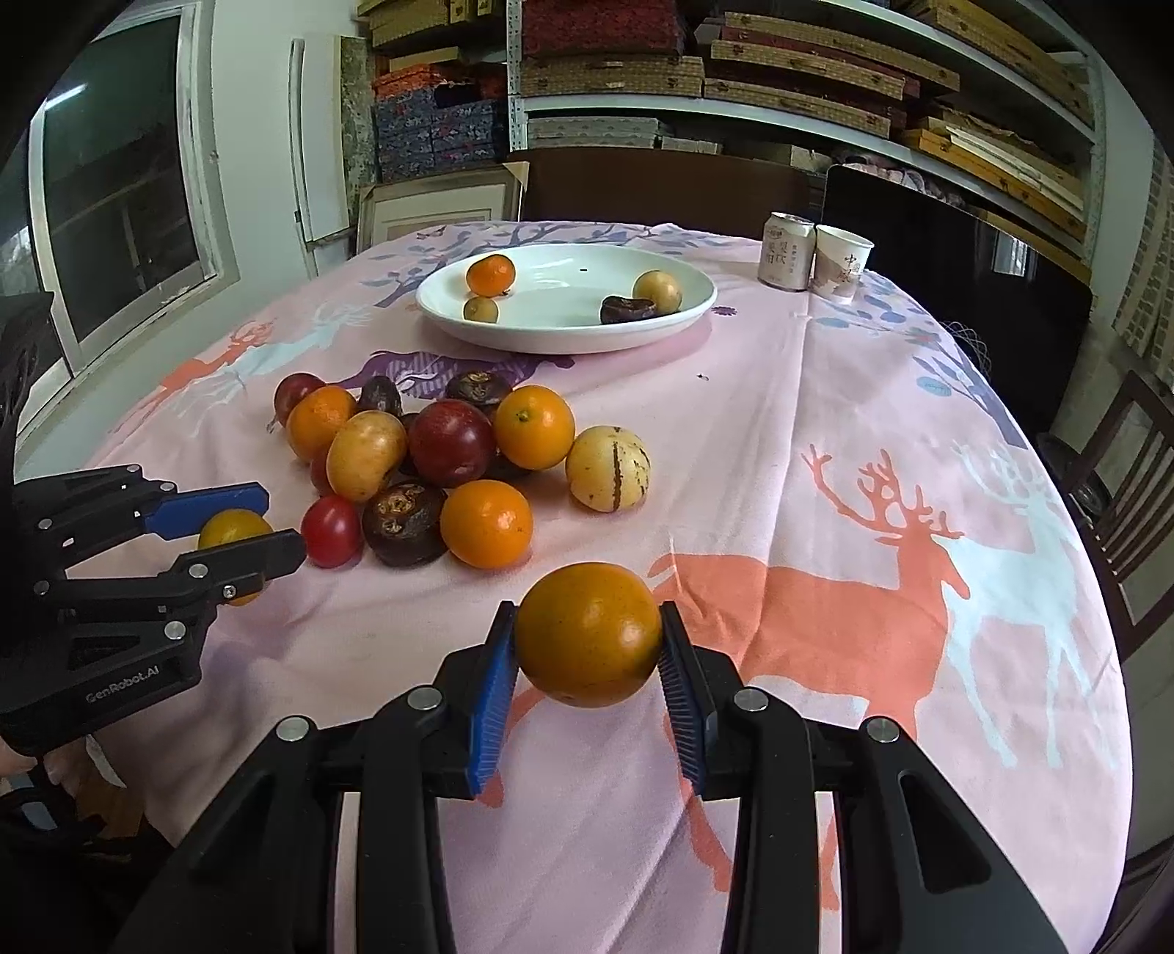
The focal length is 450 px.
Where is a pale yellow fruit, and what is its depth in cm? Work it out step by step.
Position in the image: (609, 468)
Edge pixels: (607, 425), (607, 511)
Apparent span = 511 - 425 = 86 px
Actual span ≈ 3.8 cm
Distance from the camera = focal length * actual span / apparent span = 450 * 3.8 / 86 = 19.9 cm
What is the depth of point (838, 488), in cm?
21.5
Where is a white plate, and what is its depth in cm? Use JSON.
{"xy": [548, 312], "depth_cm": 35.9}
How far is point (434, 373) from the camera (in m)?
0.300
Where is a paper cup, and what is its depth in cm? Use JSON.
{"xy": [841, 253], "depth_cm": 39.1}
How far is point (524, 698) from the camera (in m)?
0.138
